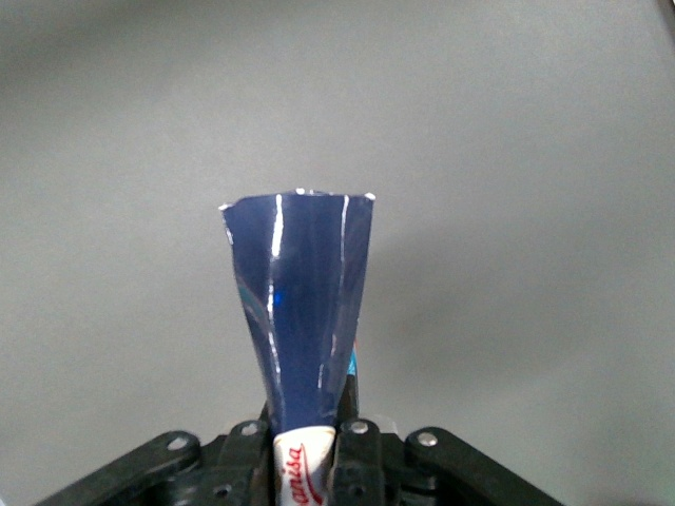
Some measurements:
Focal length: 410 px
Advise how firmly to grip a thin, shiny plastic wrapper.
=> Gently, to avoid crushing the contents
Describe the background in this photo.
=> The background is a plain, smooth grey surface with soft shadows.
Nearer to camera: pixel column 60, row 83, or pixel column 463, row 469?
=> Pixel column 463, row 469 is the nearer one.
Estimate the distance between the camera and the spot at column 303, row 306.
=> I'd say 11.7 centimetres.
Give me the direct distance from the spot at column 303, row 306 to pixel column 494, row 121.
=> Somewhere around 45.4 centimetres.
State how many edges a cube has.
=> Twelve
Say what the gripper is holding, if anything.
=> A shiny dark blue packet
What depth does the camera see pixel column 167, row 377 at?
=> Roughly 53.4 centimetres.
